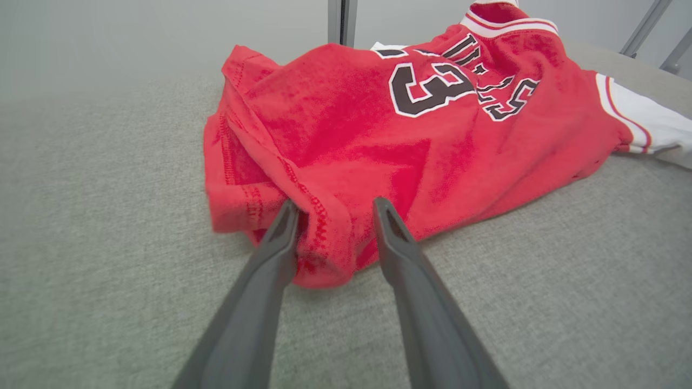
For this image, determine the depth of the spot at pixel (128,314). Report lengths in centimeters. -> Around 10.3 cm.
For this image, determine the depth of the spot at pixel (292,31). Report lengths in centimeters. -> Around 54.5 cm.
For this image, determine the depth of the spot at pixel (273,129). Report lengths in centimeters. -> Around 16.9 cm.
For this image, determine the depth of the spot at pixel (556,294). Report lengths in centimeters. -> Around 11.6 cm.
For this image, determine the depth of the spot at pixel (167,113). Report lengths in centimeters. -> Around 20.9 cm.
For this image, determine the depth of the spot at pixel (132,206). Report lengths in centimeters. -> Around 14.0 cm.
